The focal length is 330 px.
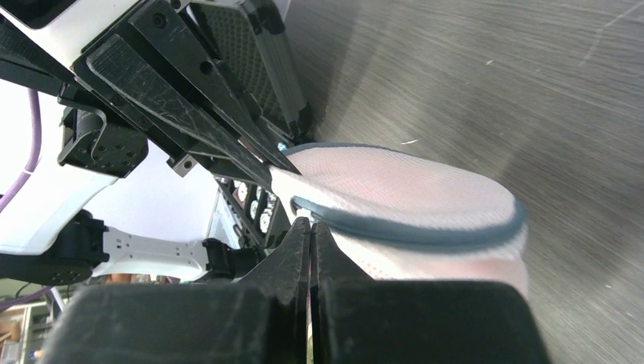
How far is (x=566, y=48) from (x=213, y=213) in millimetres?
907

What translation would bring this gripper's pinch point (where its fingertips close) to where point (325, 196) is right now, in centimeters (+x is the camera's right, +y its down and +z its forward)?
(0.7, -1.3, 0.8)

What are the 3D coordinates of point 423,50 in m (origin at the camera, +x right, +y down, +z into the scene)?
(0.129, -0.166, 0.399)

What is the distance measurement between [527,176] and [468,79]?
12.2 centimetres

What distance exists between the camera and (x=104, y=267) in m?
0.461

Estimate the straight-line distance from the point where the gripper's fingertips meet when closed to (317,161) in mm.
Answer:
53

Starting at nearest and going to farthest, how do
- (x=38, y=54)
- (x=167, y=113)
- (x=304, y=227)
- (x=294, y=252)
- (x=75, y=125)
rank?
1. (x=294, y=252)
2. (x=304, y=227)
3. (x=167, y=113)
4. (x=38, y=54)
5. (x=75, y=125)

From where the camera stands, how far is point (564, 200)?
0.279 metres

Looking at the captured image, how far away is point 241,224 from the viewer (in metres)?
0.797

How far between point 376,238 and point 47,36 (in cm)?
18.9

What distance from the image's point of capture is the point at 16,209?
1.102 ft

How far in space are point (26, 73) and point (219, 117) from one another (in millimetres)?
160

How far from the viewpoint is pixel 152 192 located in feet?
2.811

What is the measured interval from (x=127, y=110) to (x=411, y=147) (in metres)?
0.318

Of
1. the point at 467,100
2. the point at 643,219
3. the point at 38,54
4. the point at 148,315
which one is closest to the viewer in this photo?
the point at 148,315

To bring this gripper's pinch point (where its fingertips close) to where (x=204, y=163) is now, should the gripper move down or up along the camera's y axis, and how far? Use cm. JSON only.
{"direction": "up", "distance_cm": 3.4}

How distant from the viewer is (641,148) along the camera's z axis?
241 mm

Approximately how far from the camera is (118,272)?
49.5cm

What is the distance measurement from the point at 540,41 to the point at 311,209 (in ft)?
0.938

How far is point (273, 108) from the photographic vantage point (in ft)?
1.933

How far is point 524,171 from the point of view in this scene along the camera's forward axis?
305 millimetres

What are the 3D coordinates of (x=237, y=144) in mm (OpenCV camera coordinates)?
(-46, -24, 187)

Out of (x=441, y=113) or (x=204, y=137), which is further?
(x=441, y=113)

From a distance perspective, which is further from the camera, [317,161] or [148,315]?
[317,161]

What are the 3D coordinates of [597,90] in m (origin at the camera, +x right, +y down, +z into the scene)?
(0.226, -0.077, 0.262)

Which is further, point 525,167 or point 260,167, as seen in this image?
point 525,167

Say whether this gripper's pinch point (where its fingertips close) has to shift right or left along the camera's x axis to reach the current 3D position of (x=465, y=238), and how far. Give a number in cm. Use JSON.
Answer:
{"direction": "right", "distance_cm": 7.2}
